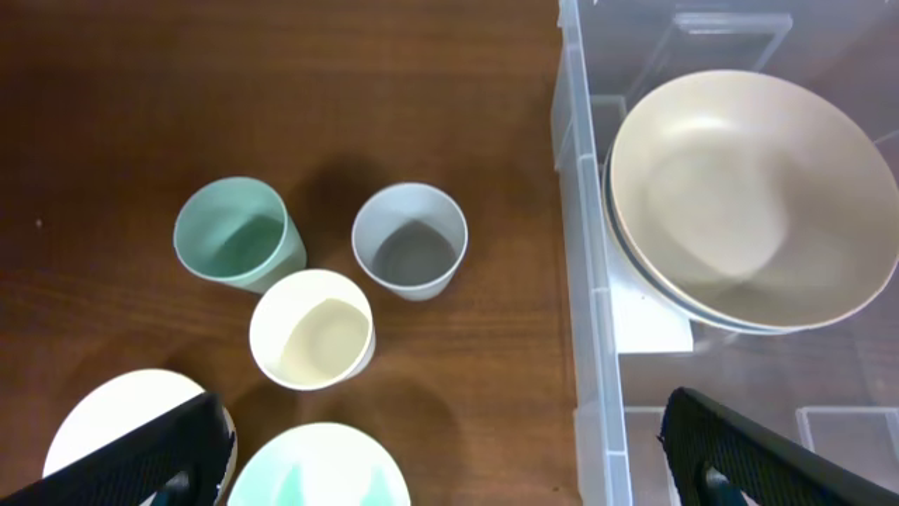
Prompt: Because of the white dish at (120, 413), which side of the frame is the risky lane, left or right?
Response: left

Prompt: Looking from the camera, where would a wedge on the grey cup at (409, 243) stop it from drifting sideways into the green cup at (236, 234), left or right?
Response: left

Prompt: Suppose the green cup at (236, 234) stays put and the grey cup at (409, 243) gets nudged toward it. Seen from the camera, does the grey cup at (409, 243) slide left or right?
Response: left

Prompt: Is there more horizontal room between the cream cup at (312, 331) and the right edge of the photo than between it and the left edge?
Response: yes

